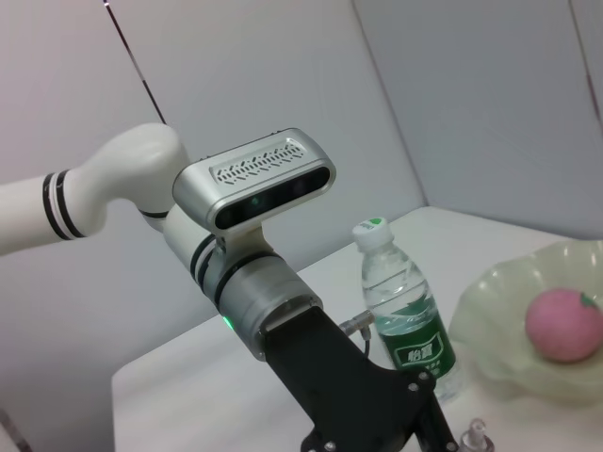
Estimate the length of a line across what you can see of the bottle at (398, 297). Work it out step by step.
Physical size ~ 17.7 cm
Edge pixels: (367, 221), (440, 401)
Size in pixels = sqrt((440 - 367)**2 + (401 - 221)**2) = 194 px
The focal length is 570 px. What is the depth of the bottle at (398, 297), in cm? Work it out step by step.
Distance from the camera = focal length * physical size / size in pixels = 570 * 17.7 / 194 = 52.0 cm
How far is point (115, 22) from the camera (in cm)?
80.3
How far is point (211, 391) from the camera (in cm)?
69.8
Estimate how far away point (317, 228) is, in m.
0.956
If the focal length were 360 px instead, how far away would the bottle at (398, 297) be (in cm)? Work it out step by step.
Distance from the camera = focal length * physical size / size in pixels = 360 * 17.7 / 194 = 32.8 cm
